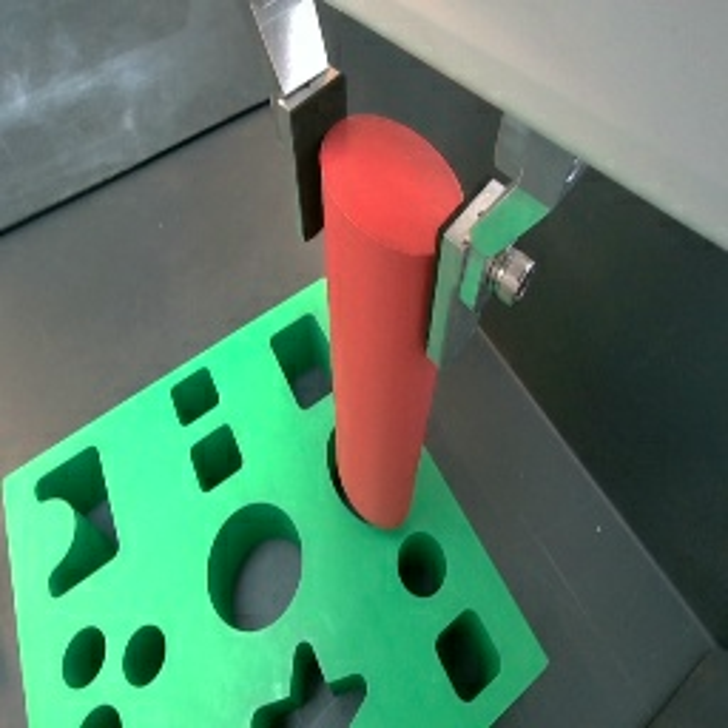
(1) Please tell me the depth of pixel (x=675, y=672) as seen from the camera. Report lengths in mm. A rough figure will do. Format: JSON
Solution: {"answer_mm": 258}
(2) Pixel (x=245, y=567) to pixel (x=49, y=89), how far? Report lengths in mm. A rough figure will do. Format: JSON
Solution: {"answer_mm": 411}
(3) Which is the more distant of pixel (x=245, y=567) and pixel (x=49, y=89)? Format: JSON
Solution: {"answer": "pixel (x=49, y=89)"}
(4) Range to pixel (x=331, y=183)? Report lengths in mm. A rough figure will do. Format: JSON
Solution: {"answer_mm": 131}
